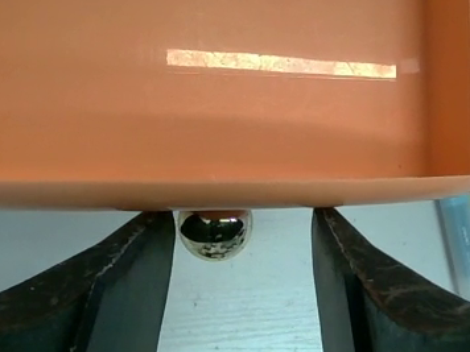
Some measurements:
Looking at this frame, how far are the fingertips from the round knob near (214, 232)? Answer: 1.1cm.
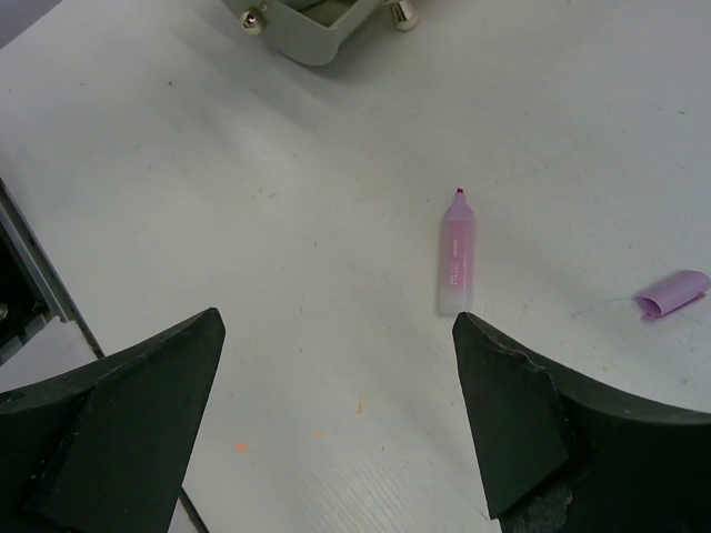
Looking at this frame, how far are the fingertips from the purple cap near (672, 294)? Answer: 25.2cm.
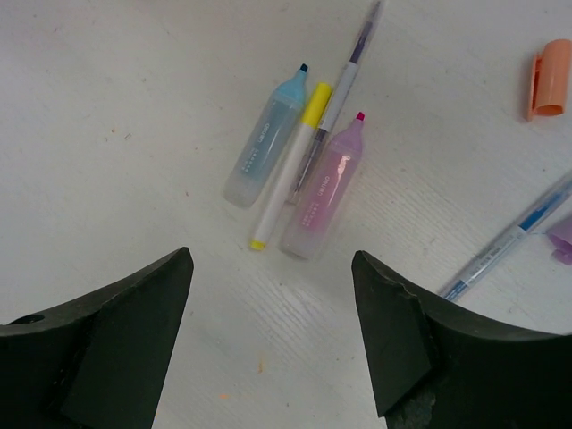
Looking at this frame, how far are the fingertips from the orange block near (547, 79)? Answer: 19.6cm.
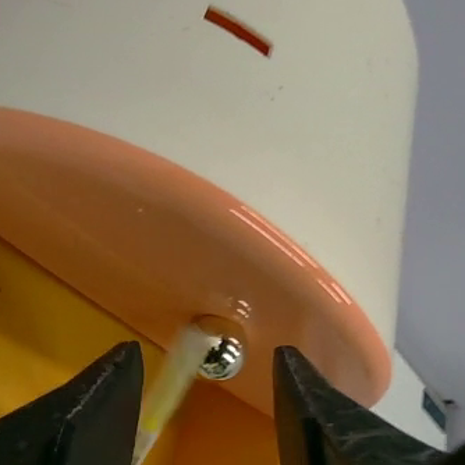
Looking at this frame, how far are the fingertips from the knob near (220, 357)? Answer: 2.7cm.
